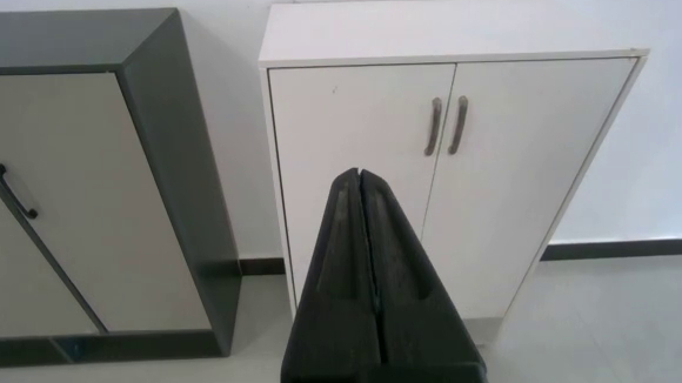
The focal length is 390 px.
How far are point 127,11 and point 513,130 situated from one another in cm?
65.4

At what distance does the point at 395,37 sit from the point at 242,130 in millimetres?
421

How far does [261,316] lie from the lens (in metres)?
1.035

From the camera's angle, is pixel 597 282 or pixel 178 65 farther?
pixel 597 282

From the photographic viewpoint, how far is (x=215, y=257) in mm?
862

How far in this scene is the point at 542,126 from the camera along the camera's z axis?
0.565m

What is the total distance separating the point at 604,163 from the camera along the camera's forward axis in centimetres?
101.4

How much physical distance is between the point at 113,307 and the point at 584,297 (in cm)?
118.9

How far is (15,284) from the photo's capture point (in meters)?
0.721

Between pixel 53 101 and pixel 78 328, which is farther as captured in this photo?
pixel 78 328

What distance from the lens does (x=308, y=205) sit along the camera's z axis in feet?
2.064

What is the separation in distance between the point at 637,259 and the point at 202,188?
1.248 metres

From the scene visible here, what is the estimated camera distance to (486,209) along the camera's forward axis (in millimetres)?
668

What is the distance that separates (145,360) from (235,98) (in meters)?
0.681

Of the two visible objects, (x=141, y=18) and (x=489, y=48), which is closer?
(x=489, y=48)

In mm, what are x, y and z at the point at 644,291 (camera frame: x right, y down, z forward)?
(850, 282, 1118)

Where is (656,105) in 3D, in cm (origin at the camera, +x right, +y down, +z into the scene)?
(71.2, -19.5, 91.2)

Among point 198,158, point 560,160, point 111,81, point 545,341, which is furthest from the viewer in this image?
point 545,341

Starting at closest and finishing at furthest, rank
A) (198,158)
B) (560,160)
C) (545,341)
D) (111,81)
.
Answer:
(111,81), (560,160), (198,158), (545,341)

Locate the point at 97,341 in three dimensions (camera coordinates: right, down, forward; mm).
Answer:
(-574, 352, 888)

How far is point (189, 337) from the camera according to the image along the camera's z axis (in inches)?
34.97

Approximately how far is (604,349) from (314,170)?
93.4 cm

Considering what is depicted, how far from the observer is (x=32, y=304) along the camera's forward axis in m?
0.762
